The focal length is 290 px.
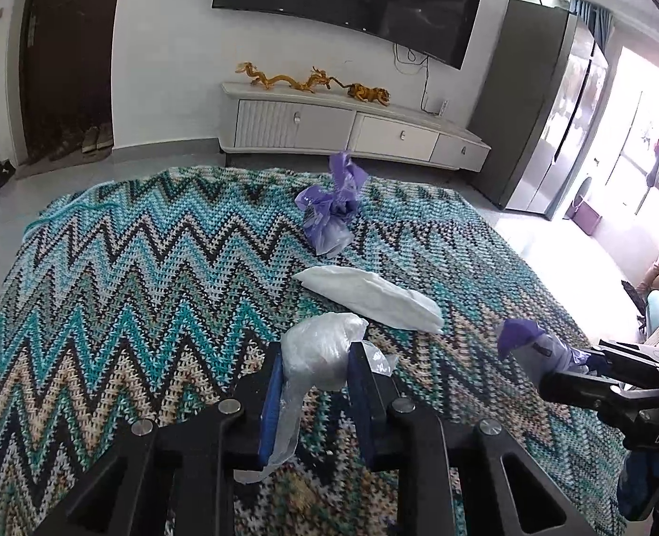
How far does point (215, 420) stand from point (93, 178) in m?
1.61

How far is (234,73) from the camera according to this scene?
1.17 m

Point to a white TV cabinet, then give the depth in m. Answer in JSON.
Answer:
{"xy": [343, 124], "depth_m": 1.338}

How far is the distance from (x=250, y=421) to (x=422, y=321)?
0.16m

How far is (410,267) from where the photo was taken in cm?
27.3

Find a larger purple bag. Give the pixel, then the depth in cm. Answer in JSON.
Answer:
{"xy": [331, 212], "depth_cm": 23.3}

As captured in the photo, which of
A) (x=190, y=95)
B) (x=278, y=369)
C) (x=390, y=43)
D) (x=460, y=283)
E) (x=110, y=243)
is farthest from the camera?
(x=390, y=43)

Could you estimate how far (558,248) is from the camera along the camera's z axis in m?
1.80

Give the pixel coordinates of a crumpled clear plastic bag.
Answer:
[319, 350]

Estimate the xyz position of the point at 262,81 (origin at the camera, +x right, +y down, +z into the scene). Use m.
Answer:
(-0.301, -0.881, 1.148)

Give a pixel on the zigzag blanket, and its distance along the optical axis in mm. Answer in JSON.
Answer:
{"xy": [129, 288], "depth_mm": 175}

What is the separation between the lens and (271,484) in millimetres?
114

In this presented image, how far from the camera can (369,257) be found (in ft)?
0.88

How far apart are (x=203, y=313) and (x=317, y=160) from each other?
151.9 centimetres

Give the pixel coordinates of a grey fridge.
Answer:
(542, 107)

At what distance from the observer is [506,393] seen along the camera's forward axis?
186 millimetres

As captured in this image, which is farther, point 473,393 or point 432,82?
point 432,82

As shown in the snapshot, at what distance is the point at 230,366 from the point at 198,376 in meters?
0.02

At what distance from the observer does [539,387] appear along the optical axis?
0.411ft

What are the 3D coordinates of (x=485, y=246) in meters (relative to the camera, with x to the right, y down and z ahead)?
(0.206, -0.029, 0.347)

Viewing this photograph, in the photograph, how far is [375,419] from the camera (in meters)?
0.08

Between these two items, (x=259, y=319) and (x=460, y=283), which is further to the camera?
(x=460, y=283)
